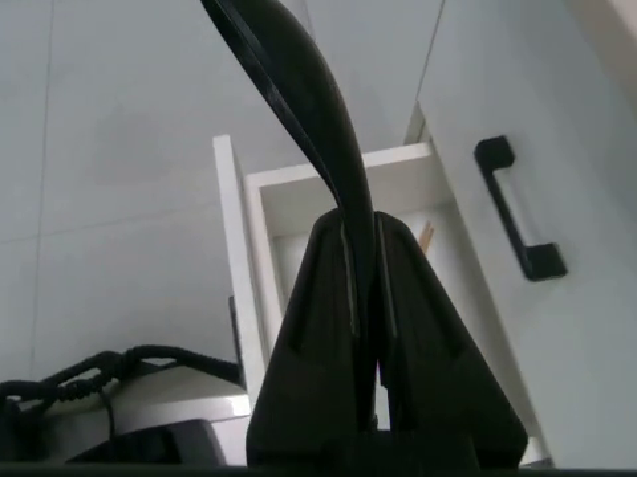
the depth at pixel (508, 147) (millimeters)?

About 303 mm

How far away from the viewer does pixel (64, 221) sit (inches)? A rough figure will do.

About 42 in

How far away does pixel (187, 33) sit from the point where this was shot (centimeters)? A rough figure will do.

About 125 cm

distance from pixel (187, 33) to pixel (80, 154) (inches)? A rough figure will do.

About 18 in

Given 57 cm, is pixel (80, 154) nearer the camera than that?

No

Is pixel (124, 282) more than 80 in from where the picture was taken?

No

